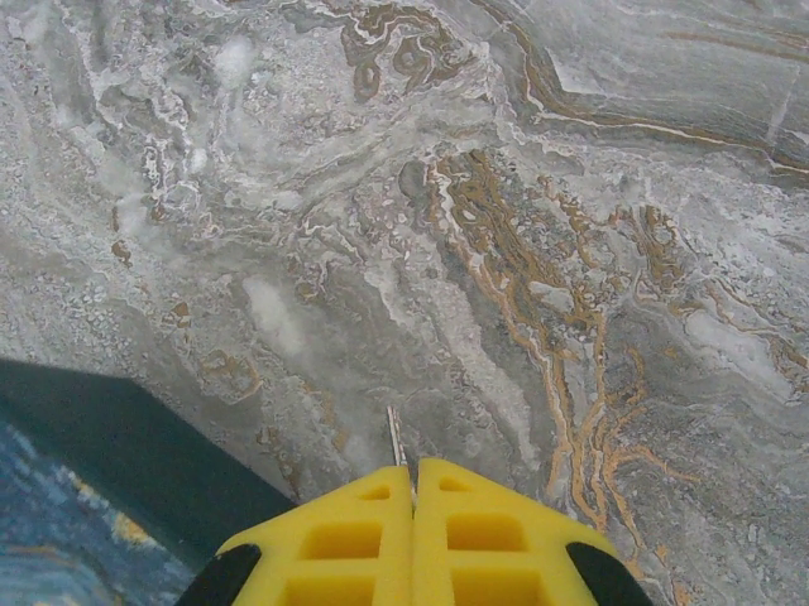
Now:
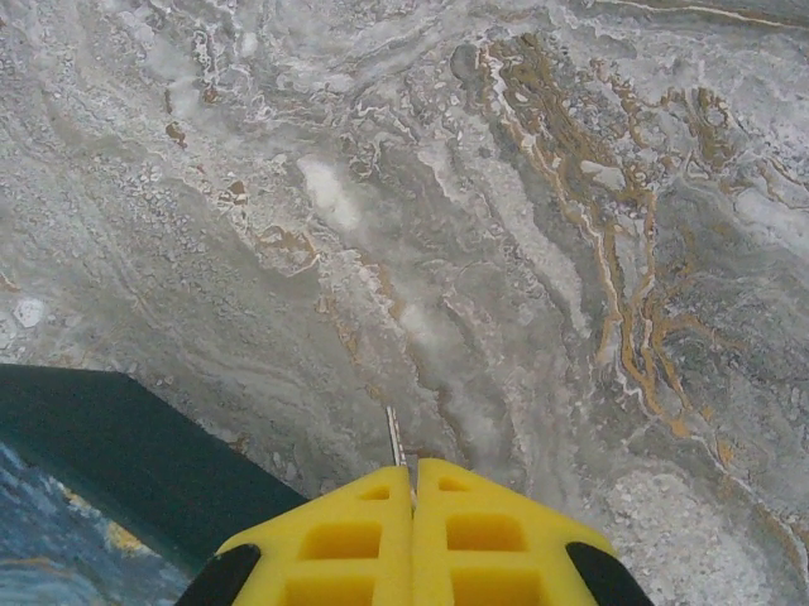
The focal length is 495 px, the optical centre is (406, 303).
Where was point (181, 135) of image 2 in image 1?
[127, 254]
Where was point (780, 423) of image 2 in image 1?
[738, 564]
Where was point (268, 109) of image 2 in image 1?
[215, 227]
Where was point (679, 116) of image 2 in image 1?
[627, 235]
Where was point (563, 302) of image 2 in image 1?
[511, 432]
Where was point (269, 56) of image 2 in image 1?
[218, 172]
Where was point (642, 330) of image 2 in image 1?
[593, 461]
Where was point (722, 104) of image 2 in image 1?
[669, 222]
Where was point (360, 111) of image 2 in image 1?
[307, 230]
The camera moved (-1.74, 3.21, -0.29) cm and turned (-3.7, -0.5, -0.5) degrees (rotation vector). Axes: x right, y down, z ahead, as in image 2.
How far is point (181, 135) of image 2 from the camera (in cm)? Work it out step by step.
Same point in image 1: (127, 254)
Lens distortion: small
Corrected for the turn = (127, 254) rotated by (3.7, 0.5, 0.5) degrees = (131, 219)
Disparity in y = 219 − 135 = 84 px
Pixels from centre = 219 − 303 = -84 px
Depth = (focal length × move down − pixels from centre × move ahead) ÷ disparity = (495 × 3.21 − (-84) × (-0.29)) ÷ 84 = (1588.95 − 24.36) ÷ 84 = 1564.59 ÷ 84 = 18.6 cm
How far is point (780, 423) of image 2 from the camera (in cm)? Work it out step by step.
Same point in image 1: (738, 564)
Lens distortion: small
Corrected for the turn = (738, 564) rotated by (3.7, 0.5, 0.5) degrees = (732, 529)
Disparity in y = 529 − 423 = 106 px
Pixels from centre = 529 − 303 = 226 px
Depth = (focal length × move down − pixels from centre × move ahead) ÷ disparity = (495 × 3.21 − 226 × (-0.29)) ÷ 106 = (1588.95 − (-65.54)) ÷ 106 = 1654.49 ÷ 106 = 15.6 cm
